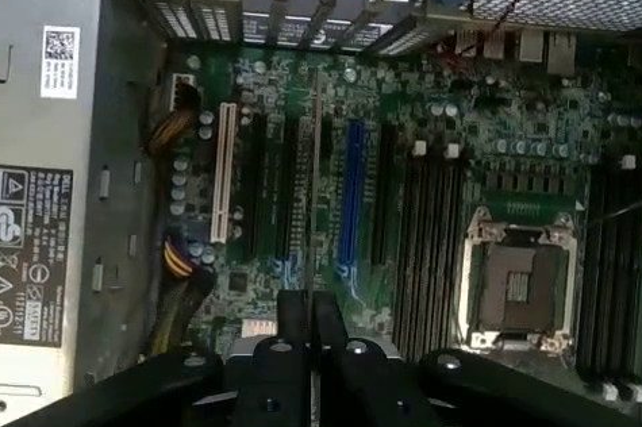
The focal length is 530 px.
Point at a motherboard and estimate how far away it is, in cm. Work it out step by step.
Location: (412, 185)
Edge pixels: (164, 200), (588, 196)
Apparent size = √((588 − 164)² + (200 − 196)²) = 424 px
True size ≈ 27.7 cm
Depth = focal length × true size / apparent size = 530 × 27.7 / 424 = 34.6 cm
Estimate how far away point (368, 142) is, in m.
0.343
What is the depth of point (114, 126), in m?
0.224
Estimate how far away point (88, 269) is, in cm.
20.2
